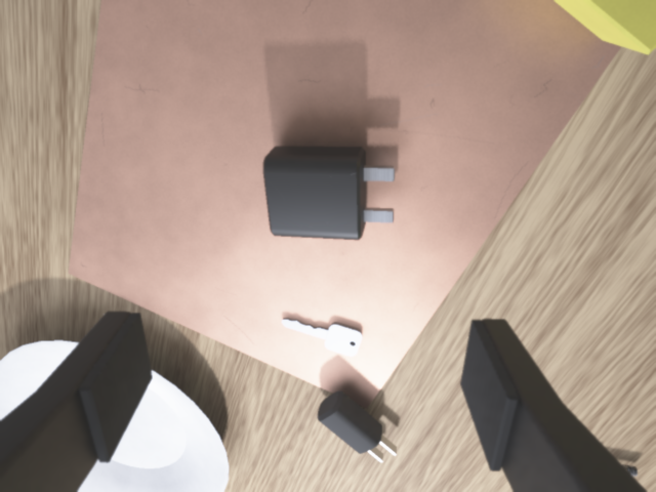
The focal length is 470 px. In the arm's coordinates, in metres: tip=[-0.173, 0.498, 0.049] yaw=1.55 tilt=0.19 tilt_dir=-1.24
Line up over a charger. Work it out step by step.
Charger: at (321, 192)
Where the gripper would land: (359, 194)
Gap right in the picture ≈ -0.018 m
Gap up in the picture ≈ 0.000 m
Picture right, in the arm's axes = (cos(yaw), sin(yaw)) = (cos(1.55), sin(1.55)) = (0.021, 1.000)
Picture up, in the arm's axes = (-sin(yaw), cos(yaw)) = (-1.000, 0.021)
Move = gap right * picture right + gap up * picture up = -0.018 * (0.021, 1.000) + 0.000 * (-1.000, 0.021) = (0.000, -0.018) m
New position = tip + move = (-0.173, 0.498) + (0.000, -0.018) = (-0.173, 0.480) m
Distance to move = sqrt(0.000^2 + (-0.018)^2) = 0.018 m
Lined up before the move (within 0.02 m)? 0.018 < 0.02, so yes
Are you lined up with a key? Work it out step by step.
Key: at (332, 335)
Where the gripper would land: (359, 194)
Gap right in the picture ≈ -0.014 m
Gap up in the picture ≈ -0.105 m
Picture right, in the arm's axes = (cos(yaw), sin(yaw)) = (cos(1.55), sin(1.55)) = (0.021, 1.000)
Picture up, in the arm's axes = (-sin(yaw), cos(yaw)) = (-1.000, 0.021)
Move = gap right * picture right + gap up * picture up = -0.014 * (0.021, 1.000) + (-0.105) * (-1.000, 0.021) = (0.105, -0.016) m
New position = tip + move = (-0.173, 0.498) + (0.105, -0.016) = (-0.068, 0.482) m
Distance to move = sqrt(0.105^2 + (-0.016)^2) = 0.106 m
Lined up (within 0.02 m)? 0.106 >= 0.02, so no
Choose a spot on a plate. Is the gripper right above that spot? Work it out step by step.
Plate: at (151, 441)
Where the gripper would land: (359, 194)
Gap right in the picture ≈ -0.161 m
Gap up in the picture ≈ -0.241 m
Picture right, in the arm's axes = (cos(yaw), sin(yaw)) = (cos(1.55), sin(1.55)) = (0.021, 1.000)
Picture up, in the arm's axes = (-sin(yaw), cos(yaw)) = (-1.000, 0.021)
Move = gap right * picture right + gap up * picture up = -0.161 * (0.021, 1.000) + (-0.241) * (-1.000, 0.021) = (0.238, -0.166) m
New position = tip + move = (-0.173, 0.498) + (0.238, -0.166) = (0.065, 0.332) m
Distance to move = sqrt(0.238^2 + (-0.166)^2) = 0.290 m
Lined up (within 0.02 m)? 0.290 >= 0.02, so no
